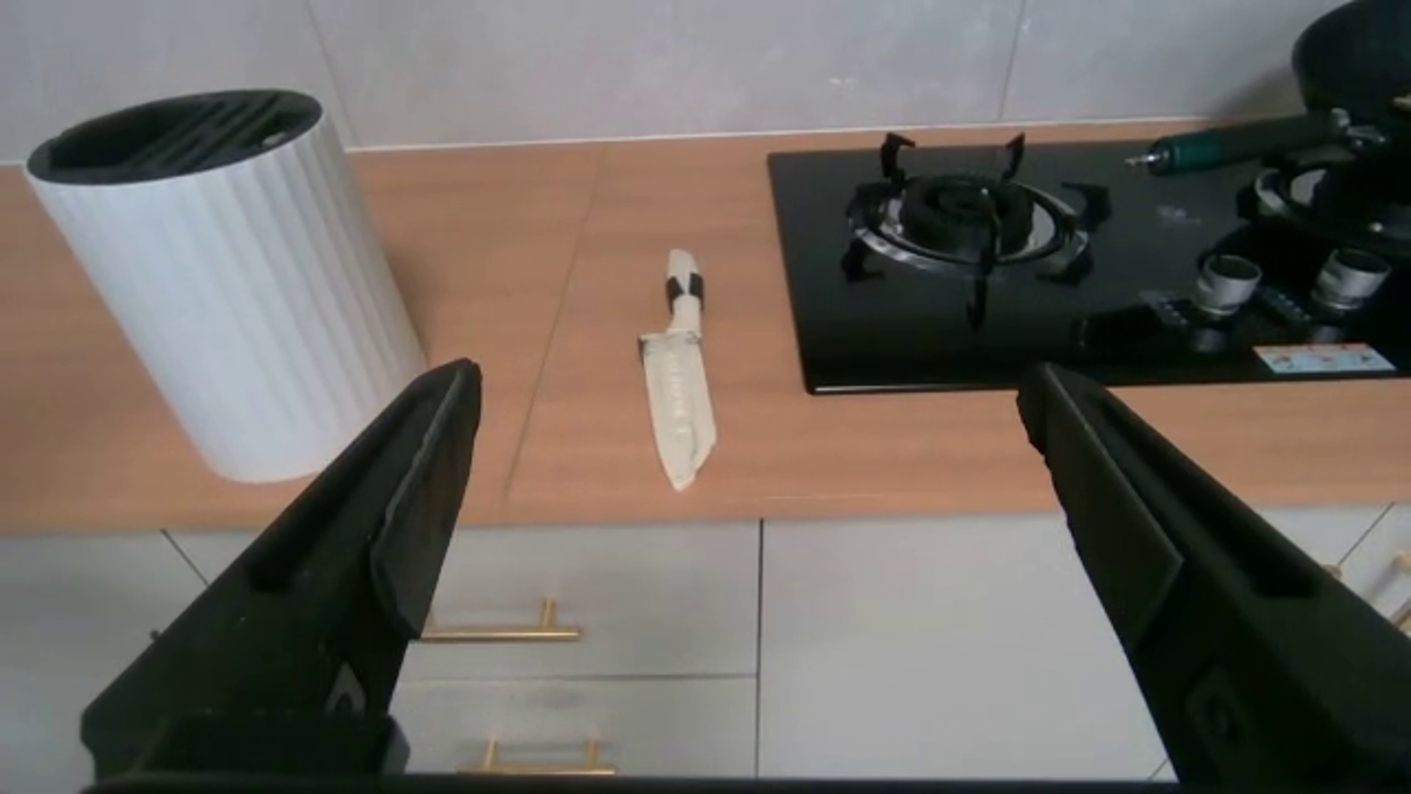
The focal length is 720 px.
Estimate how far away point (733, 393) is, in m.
0.488
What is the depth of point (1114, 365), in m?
0.494
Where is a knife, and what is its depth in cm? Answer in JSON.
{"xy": [677, 395], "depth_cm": 47.1}
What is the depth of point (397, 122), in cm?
85.3
